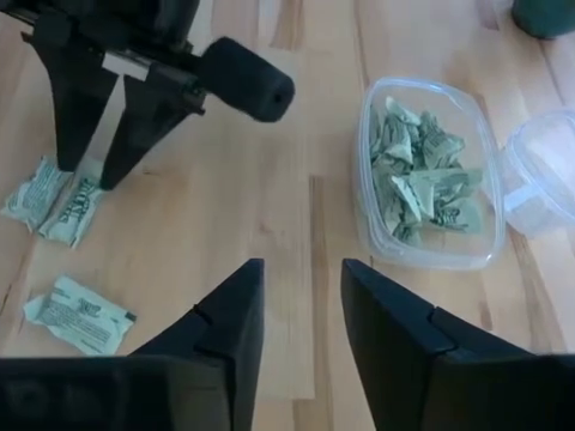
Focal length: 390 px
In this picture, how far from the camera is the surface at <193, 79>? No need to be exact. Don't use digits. twenty-one centimetres
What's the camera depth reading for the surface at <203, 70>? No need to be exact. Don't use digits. twenty centimetres
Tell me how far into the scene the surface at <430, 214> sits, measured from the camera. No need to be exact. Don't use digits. twenty-seven centimetres
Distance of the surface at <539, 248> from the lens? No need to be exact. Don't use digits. thirty-one centimetres
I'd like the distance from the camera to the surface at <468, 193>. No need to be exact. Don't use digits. twenty-eight centimetres
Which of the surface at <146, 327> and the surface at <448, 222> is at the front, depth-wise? the surface at <146, 327>
